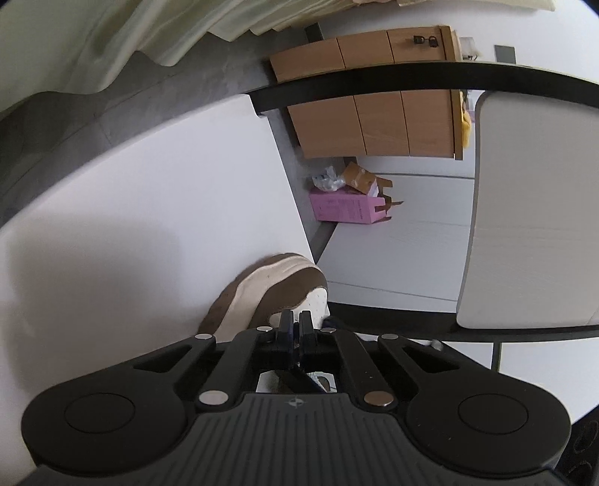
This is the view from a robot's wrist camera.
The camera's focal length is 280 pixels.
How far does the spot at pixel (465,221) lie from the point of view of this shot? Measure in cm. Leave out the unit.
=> 97.5
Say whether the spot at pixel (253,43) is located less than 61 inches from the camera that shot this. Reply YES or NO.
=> YES
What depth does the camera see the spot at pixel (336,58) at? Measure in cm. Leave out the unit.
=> 66.7
